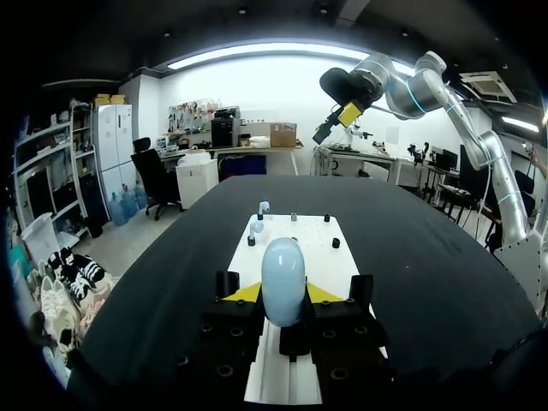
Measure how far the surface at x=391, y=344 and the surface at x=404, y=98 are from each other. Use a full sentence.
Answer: A straight line from the surface at x=391, y=344 to the surface at x=404, y=98 would be 48.7 centimetres long.
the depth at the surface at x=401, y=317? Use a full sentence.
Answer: In camera coordinates, the surface at x=401, y=317 has a depth of 14.1 centimetres.
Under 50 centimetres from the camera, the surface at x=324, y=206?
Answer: yes
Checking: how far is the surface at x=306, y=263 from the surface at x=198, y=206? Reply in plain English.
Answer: Straight-line distance, the surface at x=306, y=263 to the surface at x=198, y=206: 31.2 centimetres.
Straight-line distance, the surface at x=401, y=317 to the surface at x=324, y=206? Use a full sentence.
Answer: The surface at x=401, y=317 and the surface at x=324, y=206 are 29.5 centimetres apart.
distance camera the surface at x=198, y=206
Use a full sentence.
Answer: The depth at the surface at x=198, y=206 is 40.2 centimetres.
